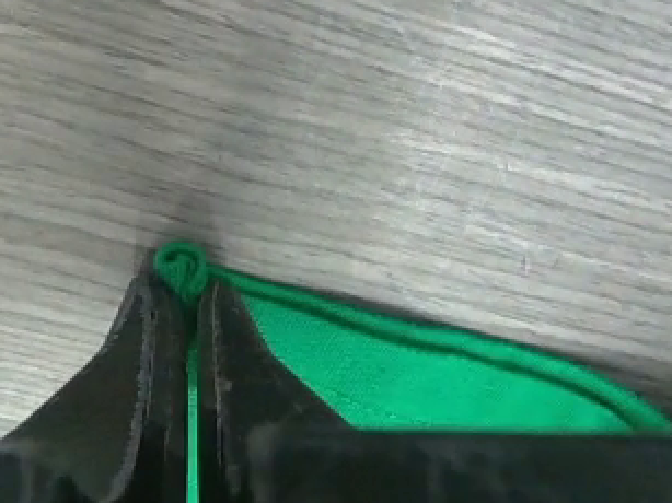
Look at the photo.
What's the distance from my viewpoint to pixel (274, 285)? I need it in centimeters. Answer: approximately 15.1 cm
Between pixel (559, 256) and pixel (537, 219), how far is it? I need it in centimeters. Answer: approximately 0.9 cm
I'd like the distance from the camera to pixel (559, 256). I need it in centimeters. Answer: approximately 15.8 cm
Based on this photo, what's the distance between pixel (338, 296) and pixel (274, 285)? I need it in centimeters. Answer: approximately 1.2 cm
Give me the depth of pixel (441, 311). I need it in centimeters. Answer: approximately 16.1 cm
the depth at pixel (360, 197)? I need it in centimeters. Answer: approximately 14.5 cm
What distance separates pixel (338, 296) from the camera? I need it in centimeters. Answer: approximately 15.5 cm
